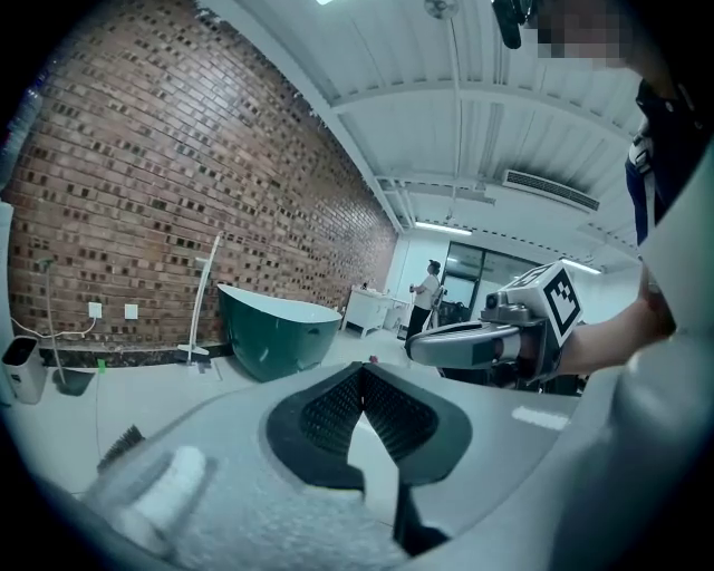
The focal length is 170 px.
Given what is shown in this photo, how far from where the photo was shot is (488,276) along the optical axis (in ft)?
12.04

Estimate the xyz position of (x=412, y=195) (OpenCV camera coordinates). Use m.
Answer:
(1.013, -1.686, 2.995)

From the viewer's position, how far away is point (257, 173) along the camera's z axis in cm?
103.8

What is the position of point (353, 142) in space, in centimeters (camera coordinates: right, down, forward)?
(-8.9, -180.1, 179.8)

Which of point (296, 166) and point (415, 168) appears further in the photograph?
point (415, 168)

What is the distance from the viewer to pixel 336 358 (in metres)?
1.81

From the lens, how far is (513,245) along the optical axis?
10.975 ft

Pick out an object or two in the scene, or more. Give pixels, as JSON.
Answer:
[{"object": "brick wall", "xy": [134, 201]}]

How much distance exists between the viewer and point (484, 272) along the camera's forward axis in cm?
370.8

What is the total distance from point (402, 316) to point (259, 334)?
3355mm

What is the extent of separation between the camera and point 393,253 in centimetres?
439.7

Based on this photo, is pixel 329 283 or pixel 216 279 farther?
pixel 329 283

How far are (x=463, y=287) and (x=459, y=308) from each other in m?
0.57

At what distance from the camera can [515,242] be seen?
3.25 m

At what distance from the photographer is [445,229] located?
3134 mm

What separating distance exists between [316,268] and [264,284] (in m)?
0.68

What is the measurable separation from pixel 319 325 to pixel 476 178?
2.66 meters
